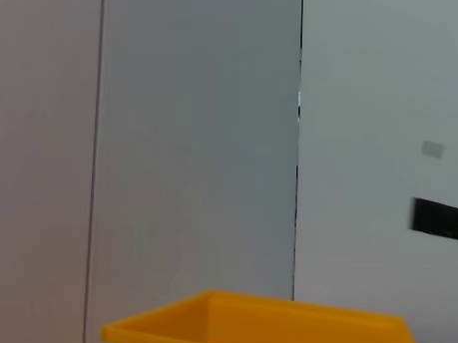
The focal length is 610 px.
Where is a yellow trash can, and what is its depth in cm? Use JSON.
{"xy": [216, 319], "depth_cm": 54.4}
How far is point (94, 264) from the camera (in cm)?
53.9
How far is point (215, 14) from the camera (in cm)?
71.8
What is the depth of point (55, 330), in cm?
50.1
